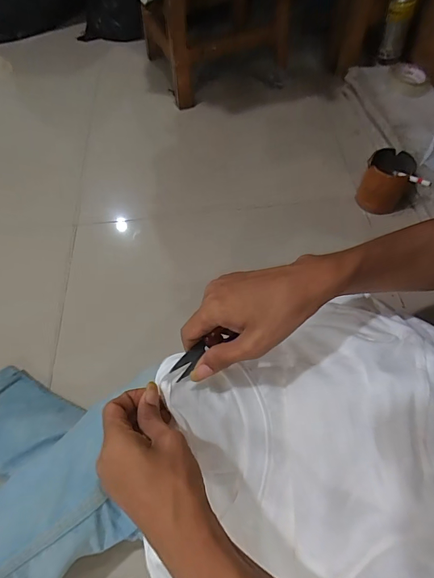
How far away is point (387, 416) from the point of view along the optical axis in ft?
1.060

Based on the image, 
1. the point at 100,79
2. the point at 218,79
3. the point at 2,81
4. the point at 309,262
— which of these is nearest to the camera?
the point at 309,262

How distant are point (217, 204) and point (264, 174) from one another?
142 mm

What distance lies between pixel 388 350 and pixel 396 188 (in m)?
0.439

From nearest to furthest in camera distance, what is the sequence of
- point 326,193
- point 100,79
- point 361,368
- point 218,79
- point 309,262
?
point 309,262
point 361,368
point 326,193
point 218,79
point 100,79

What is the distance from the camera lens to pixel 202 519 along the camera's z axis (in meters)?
0.236

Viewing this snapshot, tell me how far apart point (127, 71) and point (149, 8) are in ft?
0.571

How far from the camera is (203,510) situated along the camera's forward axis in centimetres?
24.0

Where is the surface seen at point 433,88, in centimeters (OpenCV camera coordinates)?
(49.4, -45.7, 81.3)

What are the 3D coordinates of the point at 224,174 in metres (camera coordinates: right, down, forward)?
(0.017, -0.251, 0.782)

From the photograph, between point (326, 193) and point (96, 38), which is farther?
point (96, 38)

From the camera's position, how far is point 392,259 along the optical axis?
13.12 inches

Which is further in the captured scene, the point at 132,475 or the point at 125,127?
the point at 125,127

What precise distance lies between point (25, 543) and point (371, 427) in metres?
0.357

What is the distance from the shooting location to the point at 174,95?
95.0 centimetres

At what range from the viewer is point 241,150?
835 millimetres

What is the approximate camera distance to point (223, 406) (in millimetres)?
343

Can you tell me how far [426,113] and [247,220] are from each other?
471mm

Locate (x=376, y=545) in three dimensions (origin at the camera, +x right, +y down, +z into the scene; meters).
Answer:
(0.133, 0.214, 0.297)

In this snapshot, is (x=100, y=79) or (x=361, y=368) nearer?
(x=361, y=368)

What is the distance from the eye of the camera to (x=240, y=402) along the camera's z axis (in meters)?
0.349

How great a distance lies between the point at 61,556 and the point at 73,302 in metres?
0.427

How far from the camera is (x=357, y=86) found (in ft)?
2.899
